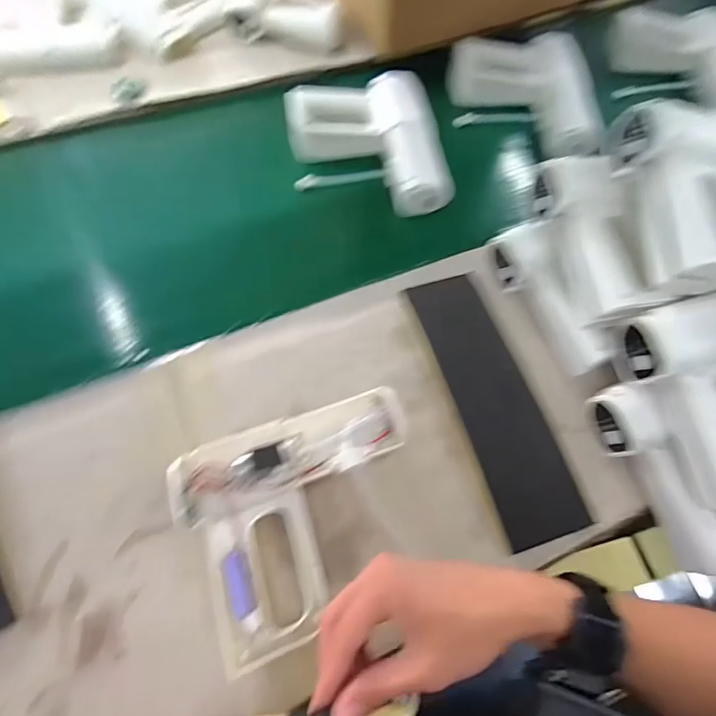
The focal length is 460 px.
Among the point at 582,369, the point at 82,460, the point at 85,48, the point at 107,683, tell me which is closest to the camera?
the point at 107,683

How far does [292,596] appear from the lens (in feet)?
1.341

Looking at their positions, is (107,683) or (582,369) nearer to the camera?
(107,683)

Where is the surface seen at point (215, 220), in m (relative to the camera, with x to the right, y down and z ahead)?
(-0.217, -0.209, 0.706)

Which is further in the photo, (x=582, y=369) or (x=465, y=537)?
(x=582, y=369)

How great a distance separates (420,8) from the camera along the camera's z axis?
66.8 centimetres

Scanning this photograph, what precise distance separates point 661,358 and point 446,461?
0.703 feet

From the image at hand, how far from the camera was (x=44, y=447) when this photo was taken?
1.410ft

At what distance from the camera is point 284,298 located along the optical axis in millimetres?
767

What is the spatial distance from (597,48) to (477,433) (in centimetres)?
71.0

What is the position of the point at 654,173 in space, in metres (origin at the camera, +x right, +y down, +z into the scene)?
(0.280, -0.174, 0.437)

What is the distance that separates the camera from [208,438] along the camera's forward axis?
18.55 inches

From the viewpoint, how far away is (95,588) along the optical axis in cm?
40.2

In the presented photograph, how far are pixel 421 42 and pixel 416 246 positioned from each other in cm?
30.3

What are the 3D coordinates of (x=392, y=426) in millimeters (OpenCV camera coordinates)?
(33, 65, 442)

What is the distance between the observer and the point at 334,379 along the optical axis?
50.8 centimetres

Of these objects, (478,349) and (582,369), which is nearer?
(582,369)

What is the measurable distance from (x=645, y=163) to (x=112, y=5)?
0.804 m

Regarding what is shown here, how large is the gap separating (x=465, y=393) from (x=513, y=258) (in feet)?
0.542

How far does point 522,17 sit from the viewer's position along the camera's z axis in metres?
0.751

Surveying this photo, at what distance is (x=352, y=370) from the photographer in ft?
1.678

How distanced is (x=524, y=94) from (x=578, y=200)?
31.3 cm

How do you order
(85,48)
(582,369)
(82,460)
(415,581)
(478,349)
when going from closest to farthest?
1. (415,581)
2. (82,460)
3. (582,369)
4. (478,349)
5. (85,48)
